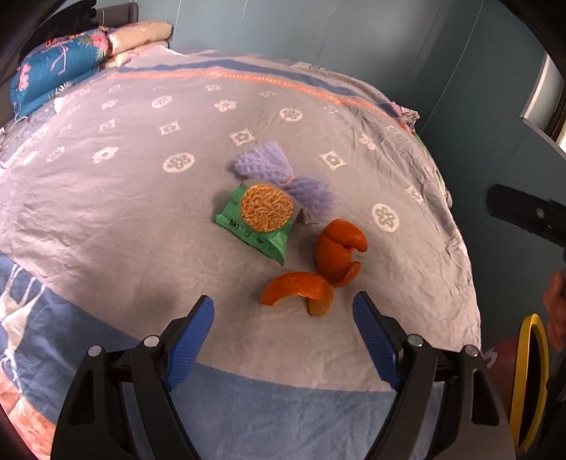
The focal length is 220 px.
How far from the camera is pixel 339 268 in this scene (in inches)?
7.47

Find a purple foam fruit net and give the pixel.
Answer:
[283, 176]

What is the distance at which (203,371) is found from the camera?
0.423ft

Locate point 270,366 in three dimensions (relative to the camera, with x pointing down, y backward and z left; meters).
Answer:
(0.094, -0.144, 0.009)

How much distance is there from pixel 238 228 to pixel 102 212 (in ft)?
0.560

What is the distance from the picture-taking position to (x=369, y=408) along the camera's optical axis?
0.131m

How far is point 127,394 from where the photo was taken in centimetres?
9.9

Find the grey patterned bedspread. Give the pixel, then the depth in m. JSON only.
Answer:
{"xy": [141, 212], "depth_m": 0.201}

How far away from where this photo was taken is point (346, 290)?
7.90 inches

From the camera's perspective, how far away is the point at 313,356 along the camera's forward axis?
0.512 ft

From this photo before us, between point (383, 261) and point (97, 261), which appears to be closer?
point (97, 261)

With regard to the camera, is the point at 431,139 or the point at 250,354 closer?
the point at 250,354

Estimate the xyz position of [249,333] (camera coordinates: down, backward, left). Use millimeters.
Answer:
(72, -157, 26)

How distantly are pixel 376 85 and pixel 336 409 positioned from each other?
5.337 ft

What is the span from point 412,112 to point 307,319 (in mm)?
861

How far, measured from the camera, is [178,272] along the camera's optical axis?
0.174 m

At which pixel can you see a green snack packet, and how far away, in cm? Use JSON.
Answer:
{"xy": [259, 223], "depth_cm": 18.7}

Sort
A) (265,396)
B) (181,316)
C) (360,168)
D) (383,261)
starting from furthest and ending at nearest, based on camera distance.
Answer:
(360,168) > (383,261) > (181,316) > (265,396)

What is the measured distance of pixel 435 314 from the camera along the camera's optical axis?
20.1cm

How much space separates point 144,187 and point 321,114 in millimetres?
358

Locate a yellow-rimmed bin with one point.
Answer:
(530, 382)
